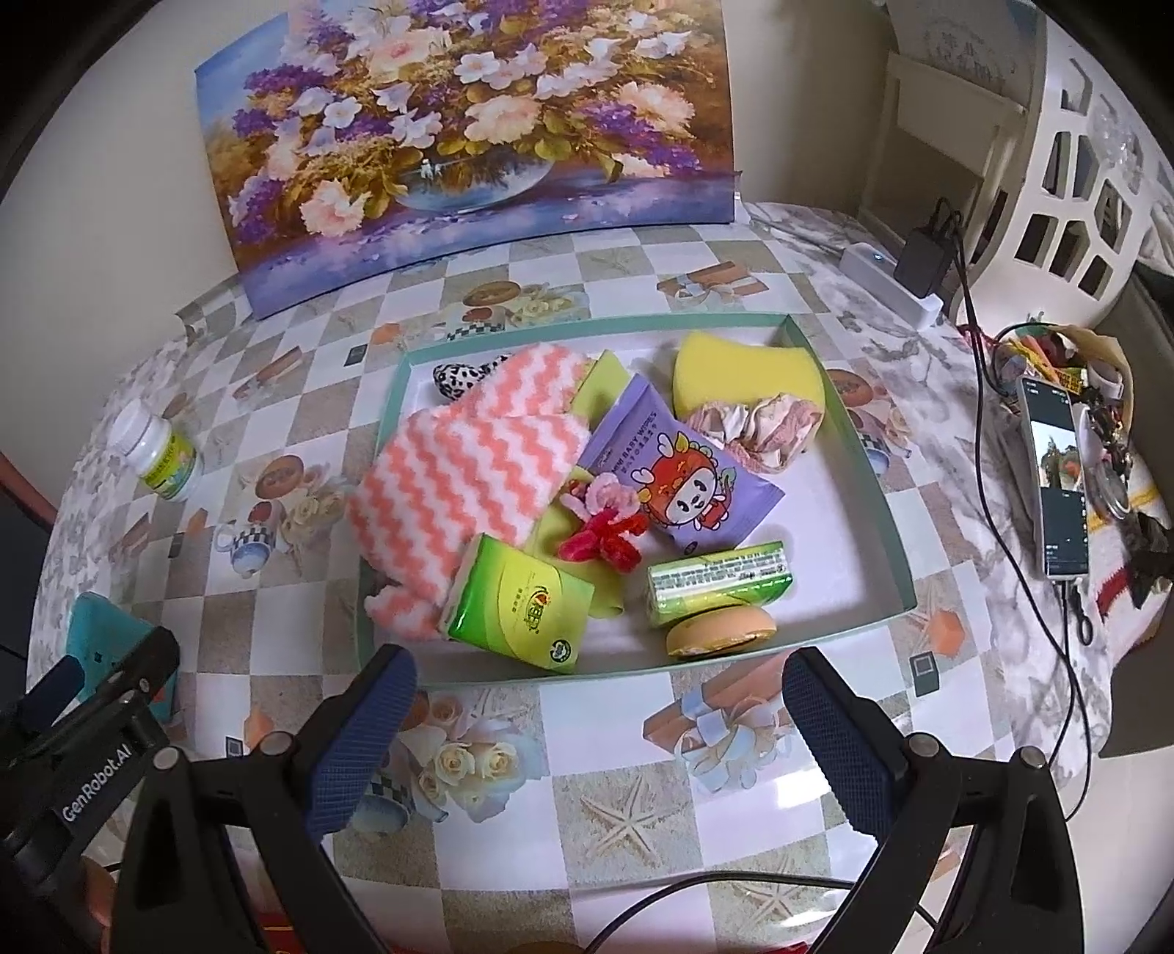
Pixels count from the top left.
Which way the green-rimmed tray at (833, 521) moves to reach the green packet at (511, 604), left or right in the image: left.
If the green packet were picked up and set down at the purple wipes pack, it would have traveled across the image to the right.
